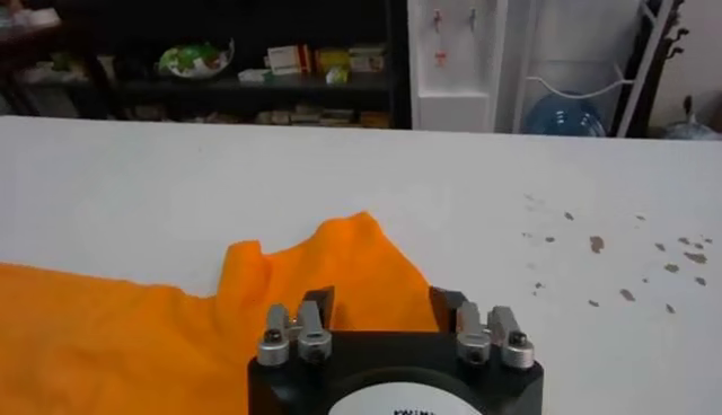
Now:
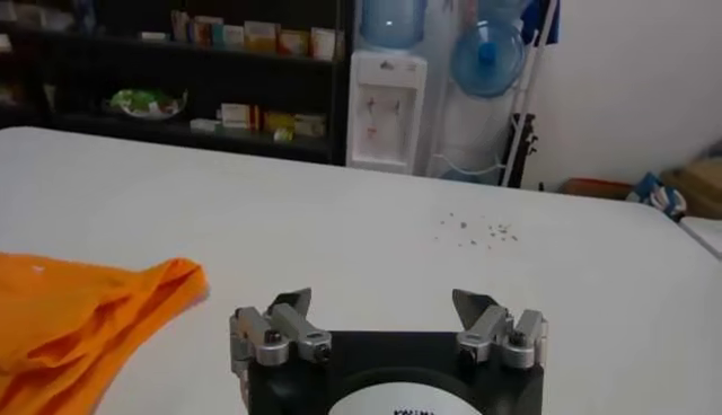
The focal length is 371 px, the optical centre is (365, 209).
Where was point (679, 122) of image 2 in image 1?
out of view
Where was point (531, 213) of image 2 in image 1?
out of view
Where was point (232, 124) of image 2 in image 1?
[282, 71]
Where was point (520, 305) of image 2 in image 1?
out of view
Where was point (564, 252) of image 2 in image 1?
out of view
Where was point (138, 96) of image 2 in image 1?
[183, 54]
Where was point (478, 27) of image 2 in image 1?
out of view
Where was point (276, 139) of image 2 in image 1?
[329, 82]
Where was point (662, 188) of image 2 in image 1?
out of view
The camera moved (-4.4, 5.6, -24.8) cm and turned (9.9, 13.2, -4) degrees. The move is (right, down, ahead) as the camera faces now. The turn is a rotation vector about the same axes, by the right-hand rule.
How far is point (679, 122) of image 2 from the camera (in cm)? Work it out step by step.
Match in image 1: out of view, so can't triangulate
Depth ≈ 176.6 cm
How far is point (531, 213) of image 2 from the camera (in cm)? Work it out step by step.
Match in image 1: out of view, so can't triangulate
Depth ≈ 56.1 cm
